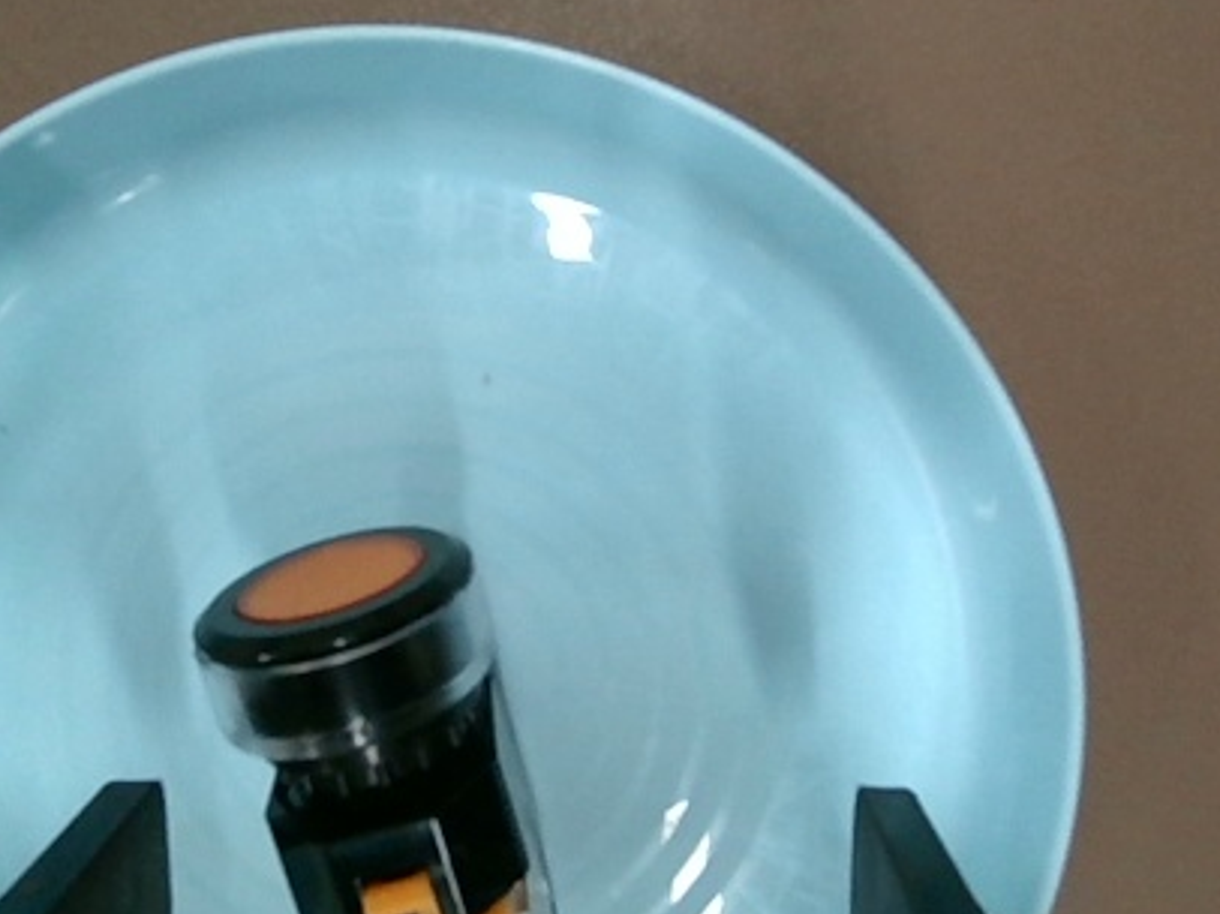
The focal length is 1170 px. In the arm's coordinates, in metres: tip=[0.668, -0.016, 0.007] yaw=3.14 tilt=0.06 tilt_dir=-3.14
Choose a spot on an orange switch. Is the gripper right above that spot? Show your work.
Orange switch: at (383, 819)
Going straight down, the gripper lands at: (510, 850)
Error right in the picture ≈ -0.014 m
Error up in the picture ≈ 0.016 m
Picture right, in the arm's axes = (cos(yaw), sin(yaw)) = (cos(3.14), sin(3.14)) = (-1.000, 0.002)
Picture up, in the arm's axes = (-sin(yaw), cos(yaw)) = (-0.002, -1.000)
Move = error right × picture right + error up × picture up = -0.014 × (-1.000, 0.002) + 0.016 × (-0.002, -1.000) = (0.014, -0.016) m
Target = tip + move = (0.668, -0.016) + (0.014, -0.016) = (0.682, -0.032) m
Distance to move = √(0.014² + (-0.016)²) = 0.021 m
Lined up (within 0.02 m)? 0.021 ≥ 0.02, so no
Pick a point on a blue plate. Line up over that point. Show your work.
Blue plate: at (518, 278)
Going straight down, the gripper lands at: (510, 850)
Error right in the picture ≈ 0.004 m
Error up in the picture ≈ 0.080 m
Picture right, in the arm's axes = (cos(yaw), sin(yaw)) = (cos(3.14), sin(3.14)) = (-1.000, 0.002)
Picture up, in the arm's axes = (-sin(yaw), cos(yaw)) = (-0.002, -1.000)
Move = error right × picture right + error up × picture up = 0.004 × (-1.000, 0.002) + 0.080 × (-0.002, -1.000) = (-0.004, -0.080) m
Target = tip + move = (0.668, -0.016) + (-0.004, -0.080) = (0.664, -0.096) m
Distance to move = √((-0.004)² + (-0.080)²) = 0.080 m
Lined up before the move (within 0.02 m)? 0.080 ≥ 0.02, so no
